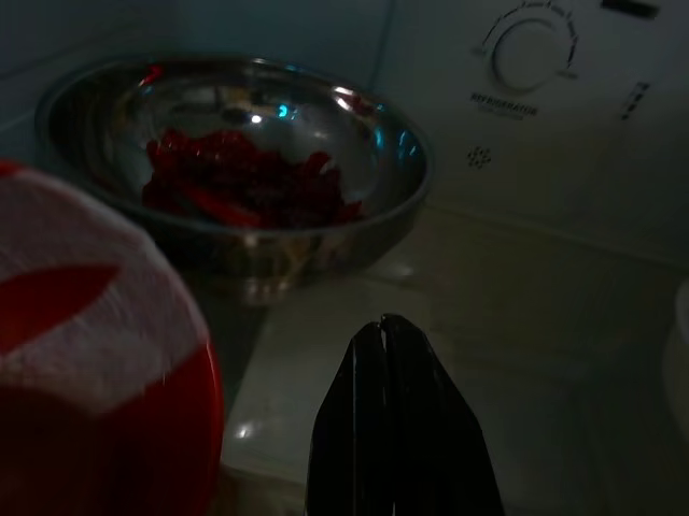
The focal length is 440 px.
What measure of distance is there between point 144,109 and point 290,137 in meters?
0.082

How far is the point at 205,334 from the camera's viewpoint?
0.480ft

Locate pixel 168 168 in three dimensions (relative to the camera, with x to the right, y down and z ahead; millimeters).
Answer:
(-93, -44, 231)

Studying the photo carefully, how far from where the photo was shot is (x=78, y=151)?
0.193 metres

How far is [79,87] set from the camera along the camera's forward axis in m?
0.195

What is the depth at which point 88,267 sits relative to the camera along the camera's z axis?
0.521 feet

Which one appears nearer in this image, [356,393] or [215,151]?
[356,393]

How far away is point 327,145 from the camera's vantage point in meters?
0.273

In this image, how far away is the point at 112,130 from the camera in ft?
0.705

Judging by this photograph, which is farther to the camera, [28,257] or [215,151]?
[215,151]

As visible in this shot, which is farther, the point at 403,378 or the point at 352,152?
the point at 352,152

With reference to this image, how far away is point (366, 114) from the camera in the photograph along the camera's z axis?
0.873 ft

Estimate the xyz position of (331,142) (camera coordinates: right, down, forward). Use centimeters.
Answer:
(-0.8, -6.8, 27.2)

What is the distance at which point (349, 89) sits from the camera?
26.2 cm

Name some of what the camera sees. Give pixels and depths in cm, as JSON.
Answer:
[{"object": "steel bowl", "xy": [231, 160], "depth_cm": 24.8}]

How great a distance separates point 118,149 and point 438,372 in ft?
0.660

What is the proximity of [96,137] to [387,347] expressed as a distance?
187 mm

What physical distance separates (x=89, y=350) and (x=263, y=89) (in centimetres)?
16.9
